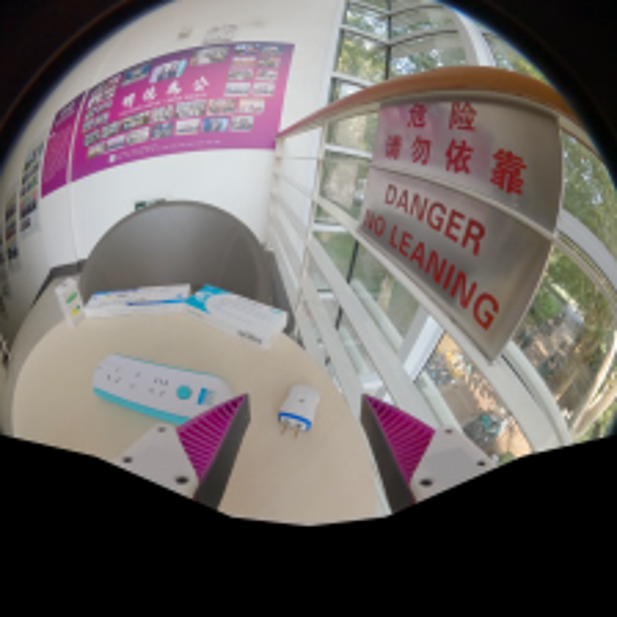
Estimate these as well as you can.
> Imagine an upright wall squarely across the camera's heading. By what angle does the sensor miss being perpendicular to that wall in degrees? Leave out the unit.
55
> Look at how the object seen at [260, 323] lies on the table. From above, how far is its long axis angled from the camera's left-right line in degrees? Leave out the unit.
20
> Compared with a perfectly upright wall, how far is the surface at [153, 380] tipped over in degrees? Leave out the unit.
90
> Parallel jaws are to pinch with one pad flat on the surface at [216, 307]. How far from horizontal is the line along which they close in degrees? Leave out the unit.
84
